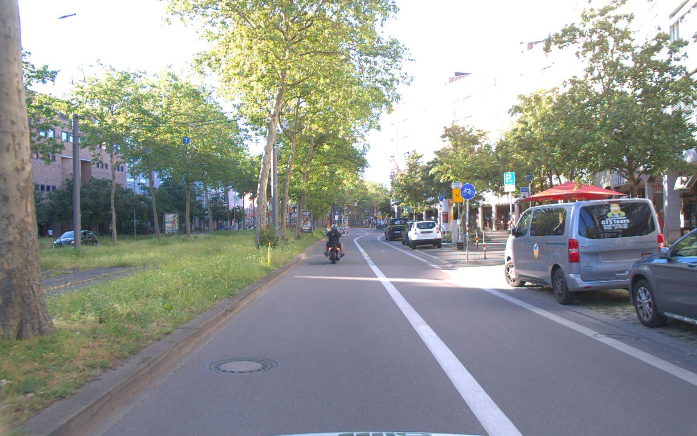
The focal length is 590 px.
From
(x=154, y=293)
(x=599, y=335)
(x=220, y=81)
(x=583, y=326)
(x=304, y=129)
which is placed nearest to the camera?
(x=599, y=335)

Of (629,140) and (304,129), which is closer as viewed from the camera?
(629,140)

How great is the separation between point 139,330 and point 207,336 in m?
1.12

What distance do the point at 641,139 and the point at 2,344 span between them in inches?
803

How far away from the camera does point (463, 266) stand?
72.2 ft

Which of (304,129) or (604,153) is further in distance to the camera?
(304,129)

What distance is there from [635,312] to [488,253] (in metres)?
19.7

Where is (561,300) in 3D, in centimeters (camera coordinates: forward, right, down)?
(1131, 399, 158)

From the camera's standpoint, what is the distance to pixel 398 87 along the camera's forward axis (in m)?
27.8

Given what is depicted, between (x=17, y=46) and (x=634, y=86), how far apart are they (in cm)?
2174

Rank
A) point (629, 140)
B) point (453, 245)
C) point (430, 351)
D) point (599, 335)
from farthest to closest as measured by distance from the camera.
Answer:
point (453, 245)
point (629, 140)
point (599, 335)
point (430, 351)

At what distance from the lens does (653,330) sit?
8.44 meters

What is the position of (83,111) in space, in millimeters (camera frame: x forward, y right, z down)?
(37985, -17528, -6362)

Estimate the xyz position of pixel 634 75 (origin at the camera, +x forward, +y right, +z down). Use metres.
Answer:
(22.24, 10.64, -5.02)

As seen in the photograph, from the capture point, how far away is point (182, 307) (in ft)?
30.9

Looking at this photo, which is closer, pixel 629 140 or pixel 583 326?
pixel 583 326

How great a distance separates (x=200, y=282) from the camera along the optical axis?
34.7 ft

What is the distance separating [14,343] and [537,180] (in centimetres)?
4234

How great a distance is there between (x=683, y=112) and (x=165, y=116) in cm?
3889

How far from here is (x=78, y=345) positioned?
6.23m

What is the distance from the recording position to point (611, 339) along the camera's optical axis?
7.96 meters

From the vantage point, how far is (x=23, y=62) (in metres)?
6.30

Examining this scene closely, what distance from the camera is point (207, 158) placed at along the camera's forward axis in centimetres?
6196
